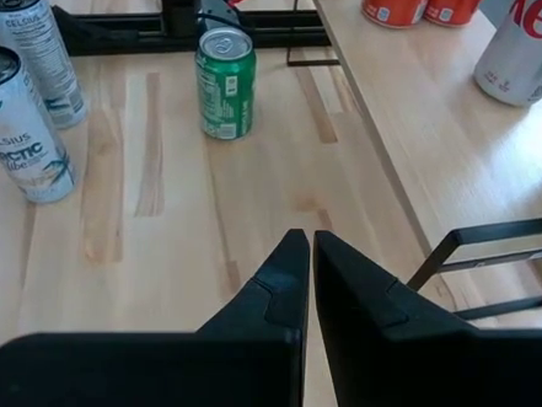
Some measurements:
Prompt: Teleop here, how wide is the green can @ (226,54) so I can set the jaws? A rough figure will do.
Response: 6 centimeters, roughly.

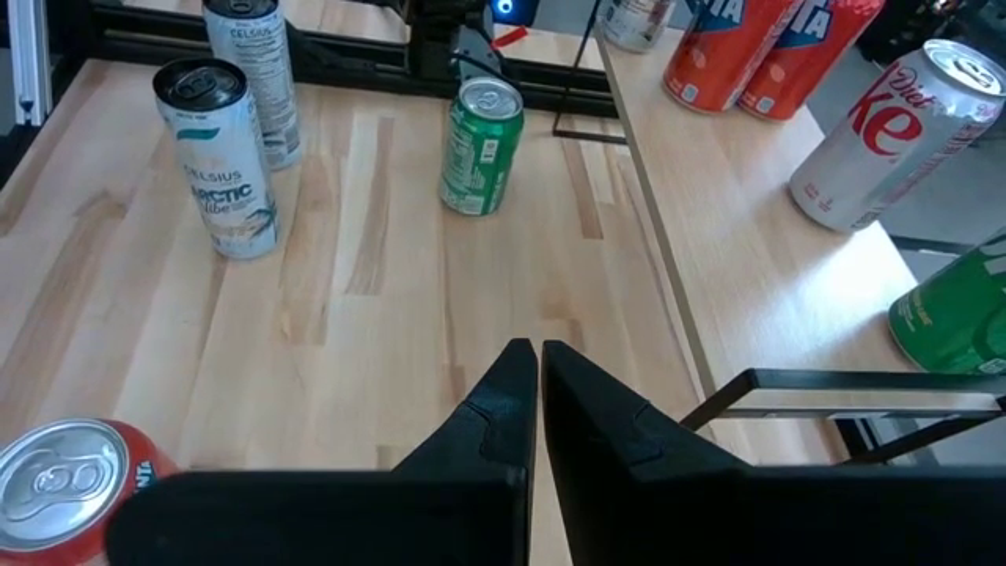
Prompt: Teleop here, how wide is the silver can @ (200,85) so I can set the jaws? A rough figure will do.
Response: 5 centimeters, roughly.

